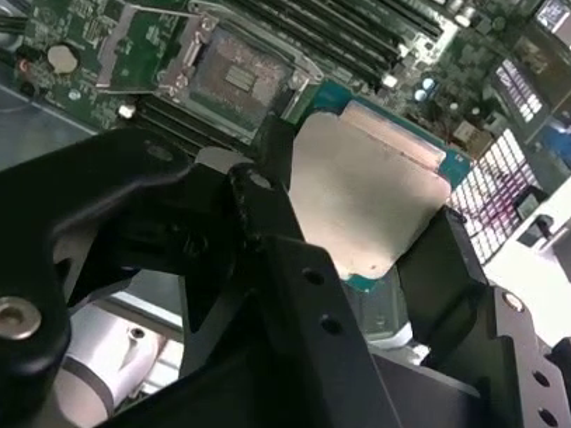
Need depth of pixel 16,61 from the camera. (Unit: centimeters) It's 40.8 centimeters away.
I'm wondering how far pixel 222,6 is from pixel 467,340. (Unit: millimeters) My estimate is 313 millimeters.
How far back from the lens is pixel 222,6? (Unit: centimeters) Approximately 36.7 centimeters.
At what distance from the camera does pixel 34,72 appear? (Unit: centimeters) Roughly 40.6 centimeters.
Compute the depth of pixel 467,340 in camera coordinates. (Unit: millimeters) It's 111 millimeters away.
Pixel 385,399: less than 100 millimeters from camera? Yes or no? yes
